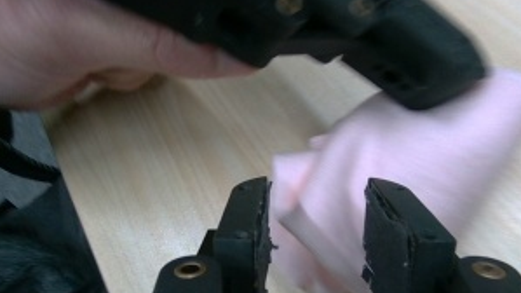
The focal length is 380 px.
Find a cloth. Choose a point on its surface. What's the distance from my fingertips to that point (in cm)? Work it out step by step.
Where the fingertips would meet: pixel (315, 208), depth ≈ 11.2 cm
Cloth: pixel (405, 164), depth ≈ 9.6 cm
Forward = object depth - fingertip depth = 9.6 - 11.2 = -1.6 cm
Right of the fingertips ≈ 2.1 cm
Down from the fingertips ≈ -1.2 cm
Distance = sqrt(forward^2 + right^2 + down^2) = sqrt((-1.6)^2 + 2.1^2 + (-1.2)^2) = 2.9 cm
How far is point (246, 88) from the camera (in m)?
0.172
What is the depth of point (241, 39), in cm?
8.9
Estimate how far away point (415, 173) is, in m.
0.095
